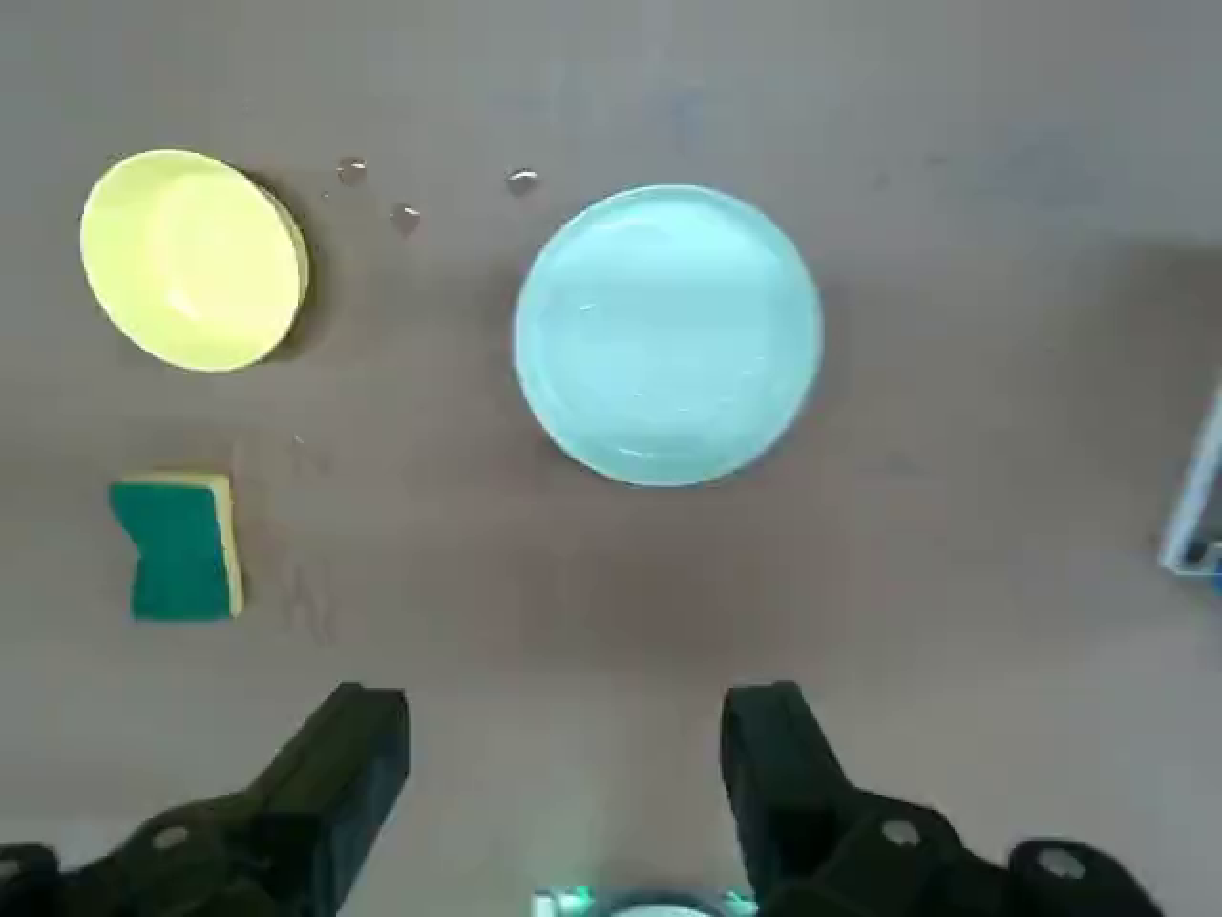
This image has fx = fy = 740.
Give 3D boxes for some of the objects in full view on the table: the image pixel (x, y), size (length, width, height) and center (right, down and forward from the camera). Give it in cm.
1. yellow bowl: [184, 253]; [11.3, 10.9, 4.4]; [-23.5, -11.3, 42.8] cm

